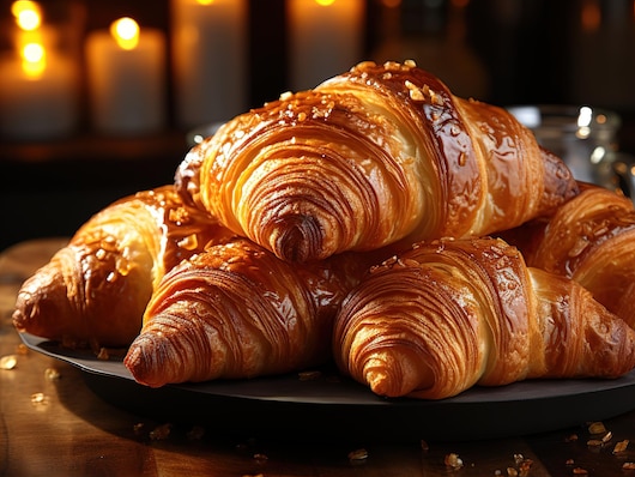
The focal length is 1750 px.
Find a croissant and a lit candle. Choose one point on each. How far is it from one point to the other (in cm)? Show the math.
Croissant: at (373, 165), depth ≈ 66.8 cm
Lit candle: at (210, 50), depth ≈ 148.4 cm
Gap in the image plane ≈ 18.1 cm
Depth gap = 148.4 - 66.8 = 81.6 cm
Total distance = sqrt(gap in the image plane^2 + depth gap^2) = sqrt(18.1^2 + 81.6^2) = 83.6 cm
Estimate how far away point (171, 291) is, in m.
0.656
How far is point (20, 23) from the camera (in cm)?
142.2
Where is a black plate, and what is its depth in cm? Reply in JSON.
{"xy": [370, 410], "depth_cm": 61.7}
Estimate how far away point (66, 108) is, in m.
1.465
